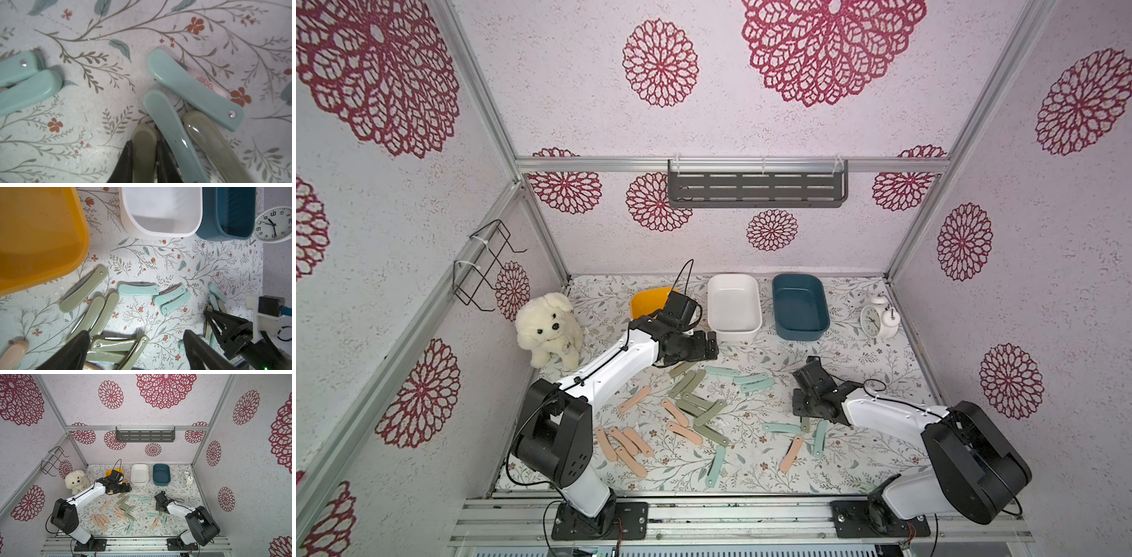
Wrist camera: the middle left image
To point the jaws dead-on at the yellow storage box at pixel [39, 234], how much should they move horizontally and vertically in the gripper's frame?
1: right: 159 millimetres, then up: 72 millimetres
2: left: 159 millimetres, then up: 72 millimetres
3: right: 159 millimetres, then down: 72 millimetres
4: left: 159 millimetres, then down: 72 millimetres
2: left: 159 millimetres, then up: 72 millimetres
